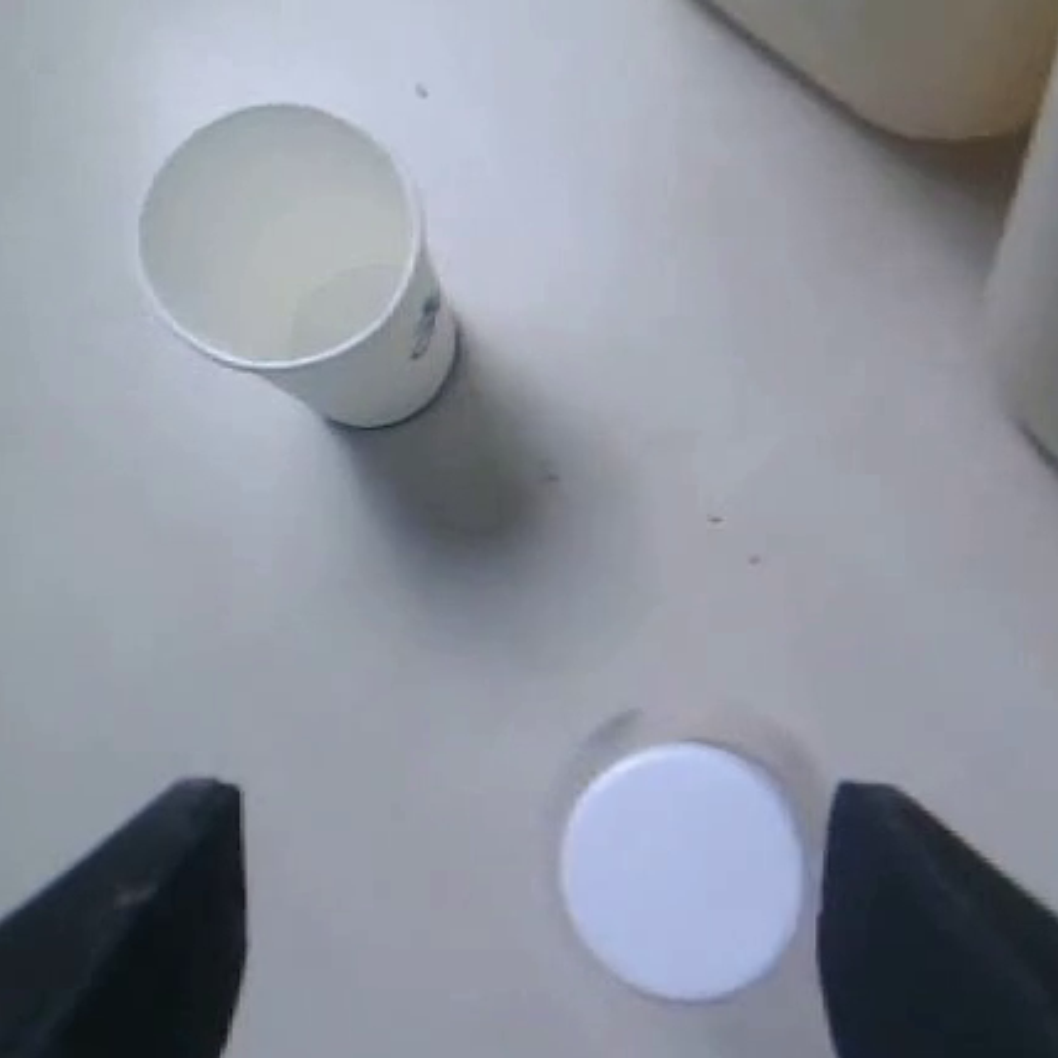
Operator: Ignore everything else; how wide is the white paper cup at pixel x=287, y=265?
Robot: 92 mm
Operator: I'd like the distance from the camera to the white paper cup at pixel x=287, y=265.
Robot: 368 mm
